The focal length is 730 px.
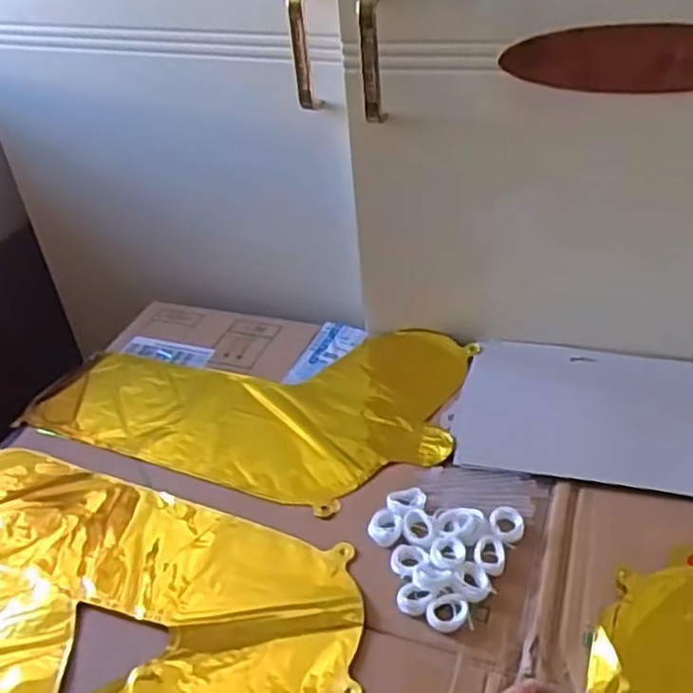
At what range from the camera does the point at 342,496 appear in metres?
0.585

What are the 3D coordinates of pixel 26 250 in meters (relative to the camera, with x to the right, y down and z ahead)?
(-0.460, -0.138, 1.048)

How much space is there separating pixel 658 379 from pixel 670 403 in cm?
3.5

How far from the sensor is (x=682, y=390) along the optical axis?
0.652 metres

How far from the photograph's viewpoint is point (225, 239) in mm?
1342

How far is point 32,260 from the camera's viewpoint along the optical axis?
3.458ft

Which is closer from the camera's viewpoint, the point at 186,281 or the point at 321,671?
the point at 321,671

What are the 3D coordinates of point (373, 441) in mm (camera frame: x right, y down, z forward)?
(23, 82, 631)

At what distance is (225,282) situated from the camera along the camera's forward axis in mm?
1374

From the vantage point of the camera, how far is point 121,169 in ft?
3.797

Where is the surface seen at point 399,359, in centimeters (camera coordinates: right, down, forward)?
(5.2, 1.3, 72.5)

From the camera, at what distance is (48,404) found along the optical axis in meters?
0.730

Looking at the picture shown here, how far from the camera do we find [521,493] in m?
0.568

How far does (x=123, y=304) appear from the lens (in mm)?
1221

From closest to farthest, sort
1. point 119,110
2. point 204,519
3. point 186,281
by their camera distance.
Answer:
point 204,519
point 119,110
point 186,281

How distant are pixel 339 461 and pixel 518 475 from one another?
0.147 metres

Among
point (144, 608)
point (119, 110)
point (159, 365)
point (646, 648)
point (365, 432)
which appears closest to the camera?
point (646, 648)

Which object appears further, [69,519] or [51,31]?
[51,31]

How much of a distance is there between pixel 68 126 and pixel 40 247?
0.178m

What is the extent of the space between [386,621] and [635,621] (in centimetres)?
16.0

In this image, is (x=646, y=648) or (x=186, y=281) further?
(x=186, y=281)

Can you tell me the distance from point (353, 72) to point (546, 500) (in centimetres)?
38.1

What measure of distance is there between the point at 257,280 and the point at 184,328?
0.616m
